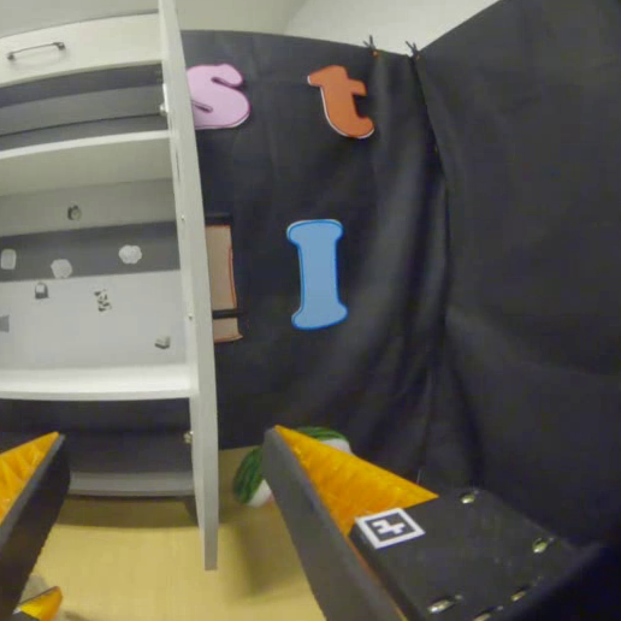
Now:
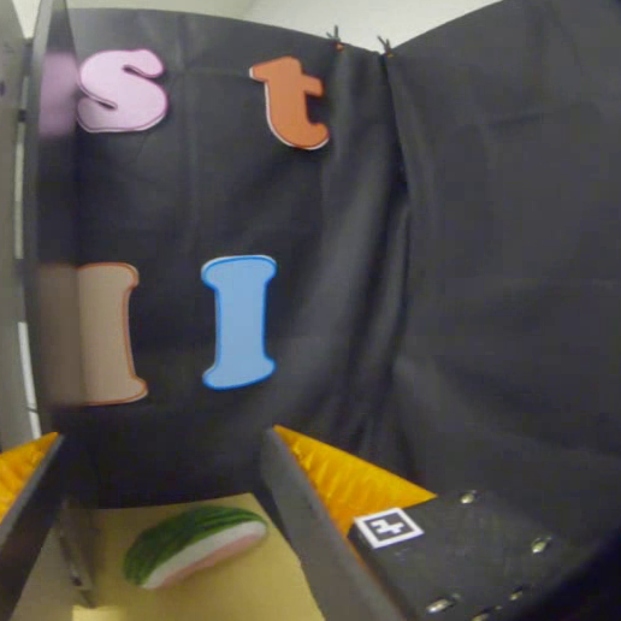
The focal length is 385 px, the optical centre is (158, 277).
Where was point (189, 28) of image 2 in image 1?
[256, 45]
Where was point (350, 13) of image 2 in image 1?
[374, 24]
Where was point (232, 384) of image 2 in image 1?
[315, 325]
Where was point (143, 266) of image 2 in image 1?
[242, 230]
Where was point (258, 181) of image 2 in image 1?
[322, 163]
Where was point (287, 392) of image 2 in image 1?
[359, 333]
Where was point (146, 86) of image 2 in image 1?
[231, 92]
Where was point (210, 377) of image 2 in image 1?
[297, 319]
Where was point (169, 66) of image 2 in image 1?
[246, 77]
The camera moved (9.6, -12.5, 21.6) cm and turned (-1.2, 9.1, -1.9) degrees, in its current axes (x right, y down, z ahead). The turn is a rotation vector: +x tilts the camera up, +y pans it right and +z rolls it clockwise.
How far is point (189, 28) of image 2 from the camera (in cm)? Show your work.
Match in image 1: (256, 45)
Lens distortion: too large to triangulate
Depth ≈ 75.0 cm
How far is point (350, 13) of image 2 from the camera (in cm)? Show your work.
Match in image 1: (374, 24)
Lens distortion: too large to triangulate
Depth ≈ 99.8 cm
